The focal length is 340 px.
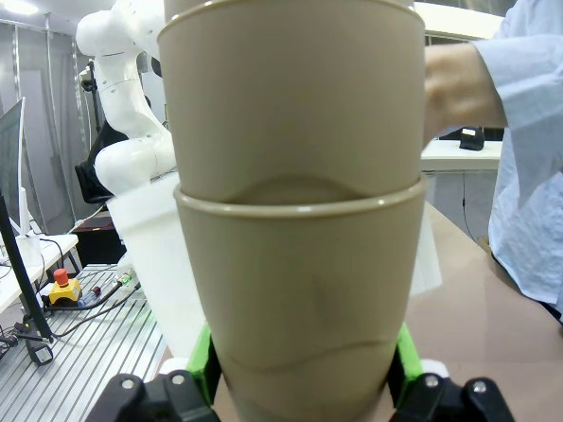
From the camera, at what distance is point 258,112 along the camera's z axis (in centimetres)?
6.7

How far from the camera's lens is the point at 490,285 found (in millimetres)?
518

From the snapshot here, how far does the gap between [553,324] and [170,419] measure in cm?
55.7

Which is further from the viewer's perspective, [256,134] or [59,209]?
[59,209]

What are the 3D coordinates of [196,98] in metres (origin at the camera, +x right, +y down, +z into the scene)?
(-0.019, -0.025, 0.071)

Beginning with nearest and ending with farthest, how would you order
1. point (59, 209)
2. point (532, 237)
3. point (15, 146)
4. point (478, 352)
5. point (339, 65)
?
point (339, 65)
point (478, 352)
point (532, 237)
point (15, 146)
point (59, 209)

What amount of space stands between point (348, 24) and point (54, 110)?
450.9 centimetres

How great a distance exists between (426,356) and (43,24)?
4.630 m

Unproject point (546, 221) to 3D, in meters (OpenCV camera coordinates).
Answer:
(0.435, 0.014, 0.438)

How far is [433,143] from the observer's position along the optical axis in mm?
2085

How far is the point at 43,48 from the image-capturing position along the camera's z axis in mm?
3043

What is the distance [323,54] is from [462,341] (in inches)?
18.55

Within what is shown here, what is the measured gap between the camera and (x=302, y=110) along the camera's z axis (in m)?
0.066

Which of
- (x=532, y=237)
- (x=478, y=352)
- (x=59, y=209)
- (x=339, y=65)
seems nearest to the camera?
(x=339, y=65)

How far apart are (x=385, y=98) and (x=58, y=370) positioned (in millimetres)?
781

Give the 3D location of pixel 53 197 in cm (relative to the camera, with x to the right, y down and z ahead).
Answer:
(-272.7, -18.7, 342.9)

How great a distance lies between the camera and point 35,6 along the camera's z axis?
2483mm

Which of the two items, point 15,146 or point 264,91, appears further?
point 15,146

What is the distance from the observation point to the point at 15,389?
478mm

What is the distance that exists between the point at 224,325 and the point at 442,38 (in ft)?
22.669

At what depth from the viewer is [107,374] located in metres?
0.561

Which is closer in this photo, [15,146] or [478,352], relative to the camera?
[478,352]

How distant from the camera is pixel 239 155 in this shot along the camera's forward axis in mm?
71
